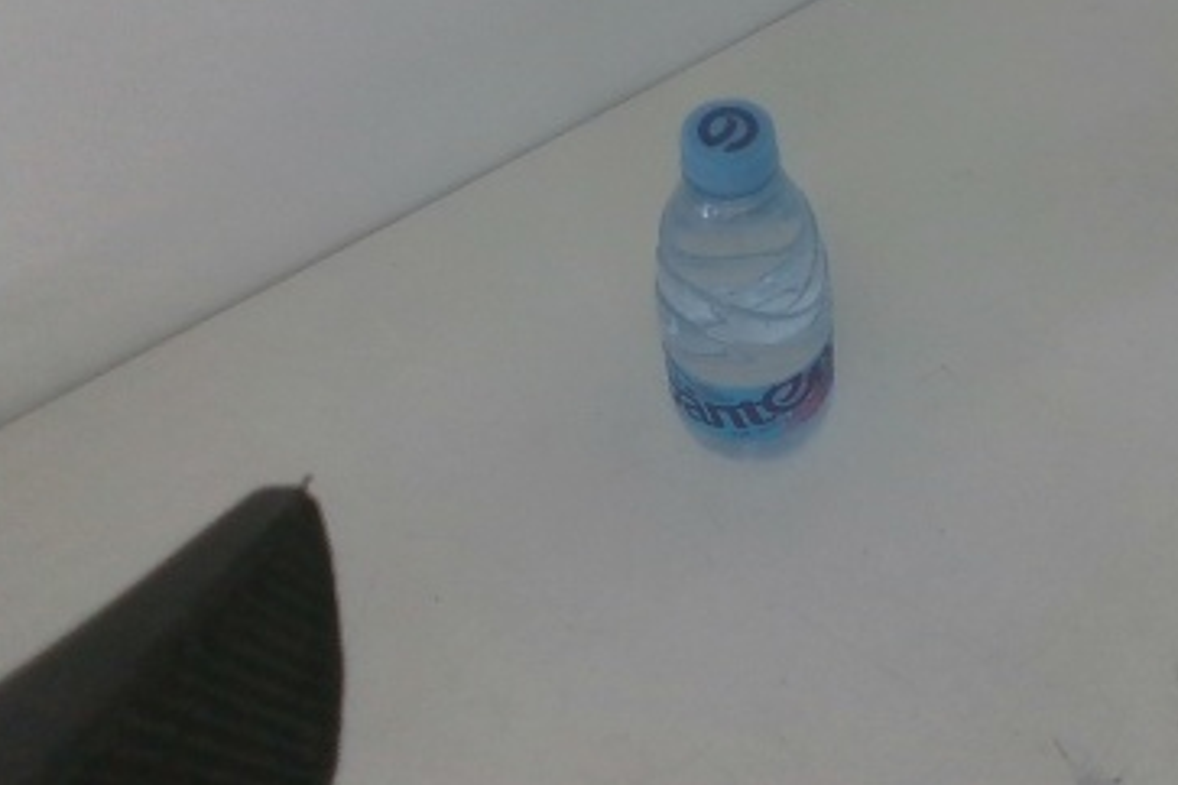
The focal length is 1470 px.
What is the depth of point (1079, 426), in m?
0.585
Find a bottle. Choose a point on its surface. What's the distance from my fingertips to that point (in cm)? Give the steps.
Where the fingertips would meet: pixel (795, 564), depth ~ 11.9 cm
Bottle: pixel (744, 296), depth ~ 50.1 cm
Ahead = object depth - fingertip depth = 50.1 - 11.9 = 38.2 cm
Right of the fingertips ~ -0.5 cm
Down from the fingertips ~ 0.1 cm
Distance = sqrt(ahead**2 + right**2 + down**2) = sqrt(38.2**2 + (-0.5)**2 + 0.1**2) = 38.2 cm
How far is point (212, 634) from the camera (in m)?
0.092
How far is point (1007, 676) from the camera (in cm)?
52.4
